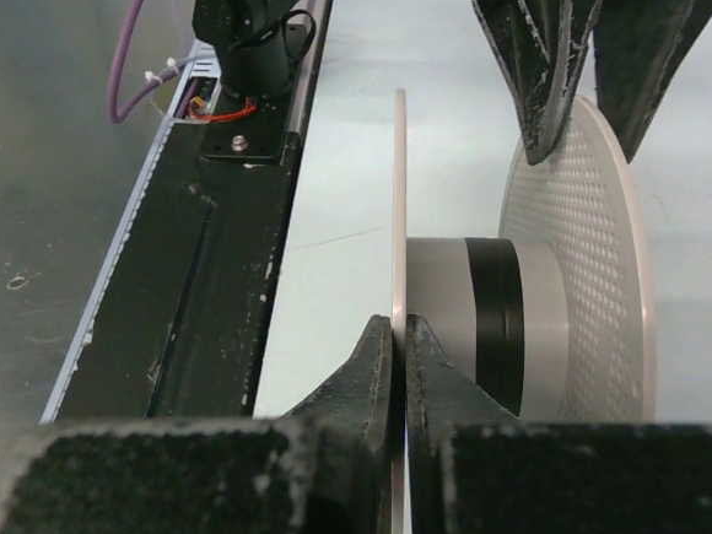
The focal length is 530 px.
Which one is closer up, the spot at (x=200, y=513) or the spot at (x=263, y=325)? Answer: The spot at (x=200, y=513)
How far does the spot at (x=699, y=170) sit from the spot at (x=200, y=513)? Answer: 52.5 centimetres
Estimate depth: the spot at (x=345, y=309). Answer: 38.7 centimetres
